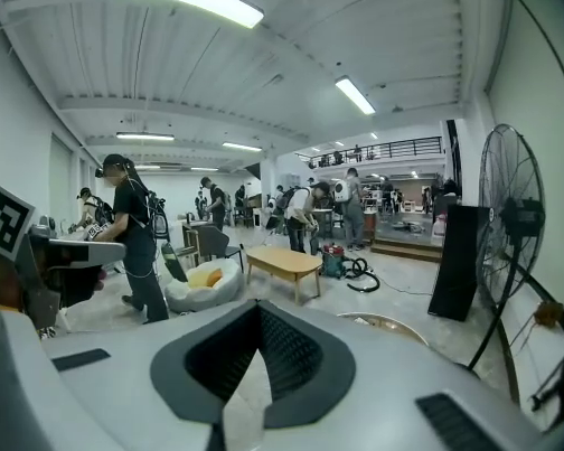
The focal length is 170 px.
The point at (x=272, y=112) sits 3.06 meters from the camera.
In the real scene, the point at (x=335, y=266) and the point at (x=320, y=109) are separated by 2.98 meters, point to point.
Seen from the camera, of the point at (x=325, y=227) and the point at (x=231, y=263) the further one is the point at (x=325, y=227).
Between the point at (x=320, y=109) and the point at (x=335, y=266), the lens is nearest to the point at (x=335, y=266).
Between the point at (x=323, y=113) and the point at (x=168, y=170), the greater distance from the camera belongs to the point at (x=168, y=170).
